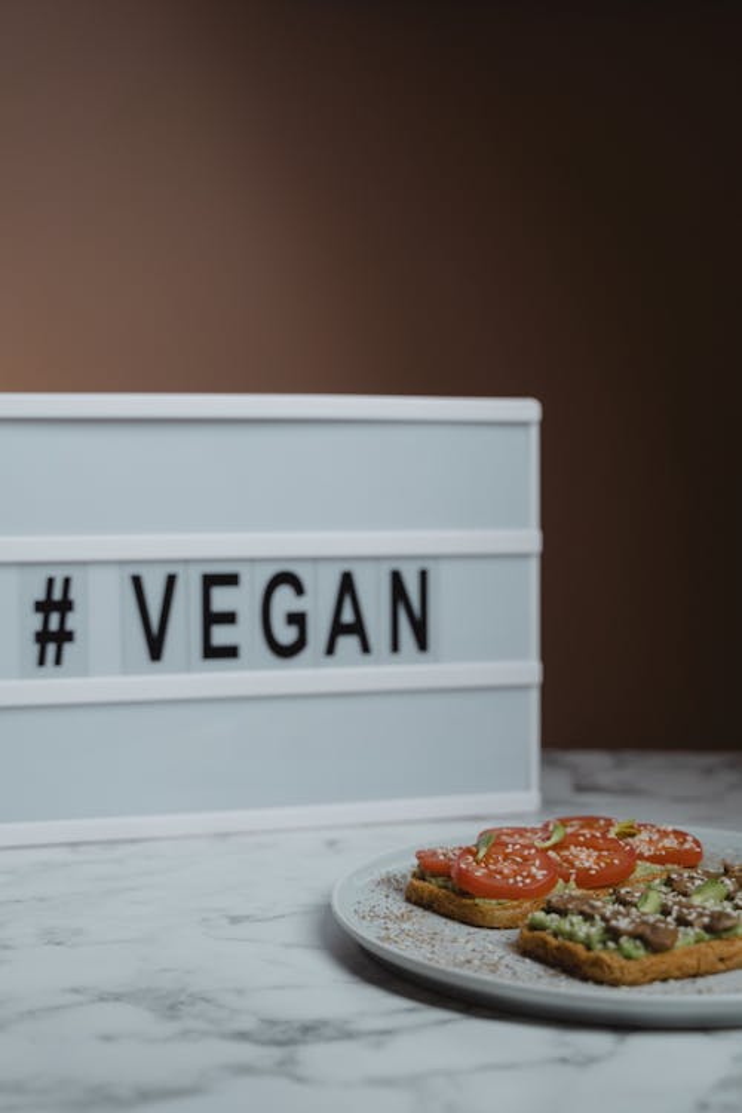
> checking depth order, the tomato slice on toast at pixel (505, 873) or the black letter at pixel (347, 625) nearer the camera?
The tomato slice on toast
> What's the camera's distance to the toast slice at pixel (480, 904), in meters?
0.891 m
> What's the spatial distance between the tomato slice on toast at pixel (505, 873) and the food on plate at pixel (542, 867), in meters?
0.019 m
